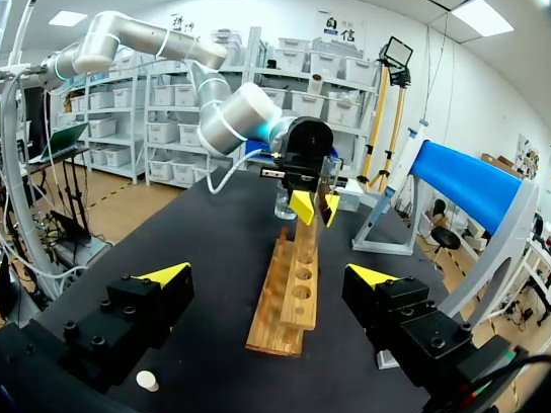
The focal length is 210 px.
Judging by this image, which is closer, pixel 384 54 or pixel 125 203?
pixel 384 54

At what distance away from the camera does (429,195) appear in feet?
7.397

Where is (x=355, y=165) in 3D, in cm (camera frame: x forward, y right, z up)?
(223.5, 88.7, 44.7)

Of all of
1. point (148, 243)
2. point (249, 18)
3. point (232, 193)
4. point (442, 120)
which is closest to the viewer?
point (148, 243)

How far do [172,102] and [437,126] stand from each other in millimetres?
3148

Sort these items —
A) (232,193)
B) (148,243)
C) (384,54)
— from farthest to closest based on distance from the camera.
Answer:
(384,54)
(232,193)
(148,243)

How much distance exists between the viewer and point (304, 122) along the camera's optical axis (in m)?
0.285

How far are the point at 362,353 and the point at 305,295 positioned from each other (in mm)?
132

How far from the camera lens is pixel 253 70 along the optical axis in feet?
5.313

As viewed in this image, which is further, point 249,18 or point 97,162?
point 97,162

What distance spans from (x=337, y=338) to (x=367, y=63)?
1.996 m

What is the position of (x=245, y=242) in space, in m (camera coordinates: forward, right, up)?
(0.435, -0.061, -0.074)

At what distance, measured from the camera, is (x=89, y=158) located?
2325mm

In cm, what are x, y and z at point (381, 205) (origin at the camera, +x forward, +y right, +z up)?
(37.8, 20.4, -0.1)

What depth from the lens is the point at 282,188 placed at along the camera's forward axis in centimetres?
51.2

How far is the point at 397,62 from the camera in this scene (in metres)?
1.264

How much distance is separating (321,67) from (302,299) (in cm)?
192.8

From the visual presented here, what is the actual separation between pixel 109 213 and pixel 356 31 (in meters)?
3.278

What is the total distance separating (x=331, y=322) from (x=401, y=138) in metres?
2.522

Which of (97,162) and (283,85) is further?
(97,162)

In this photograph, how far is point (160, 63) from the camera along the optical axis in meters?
1.661

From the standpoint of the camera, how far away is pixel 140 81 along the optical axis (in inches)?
76.55

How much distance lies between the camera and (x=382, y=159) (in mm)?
2250
